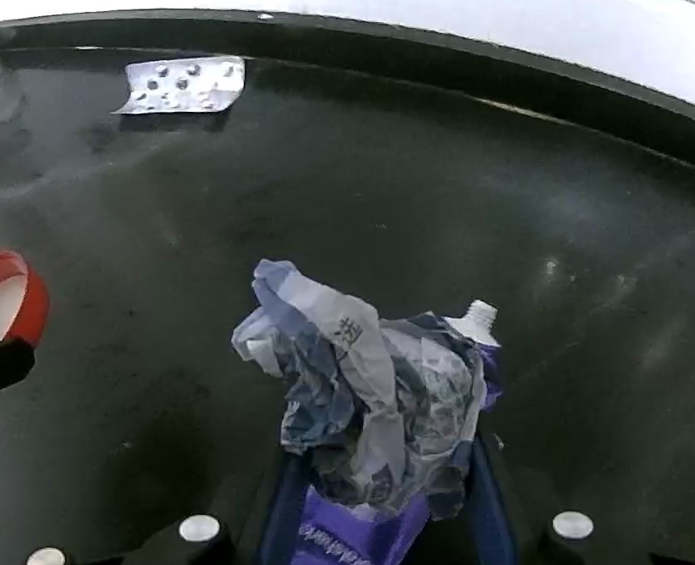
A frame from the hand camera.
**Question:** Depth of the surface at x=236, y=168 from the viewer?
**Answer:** 34.7 cm.

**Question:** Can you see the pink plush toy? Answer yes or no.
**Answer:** No.

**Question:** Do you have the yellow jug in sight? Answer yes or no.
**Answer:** No.

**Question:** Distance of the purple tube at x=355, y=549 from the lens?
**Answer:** 20.1 cm.

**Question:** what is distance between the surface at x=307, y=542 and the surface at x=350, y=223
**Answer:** 18.0 cm.

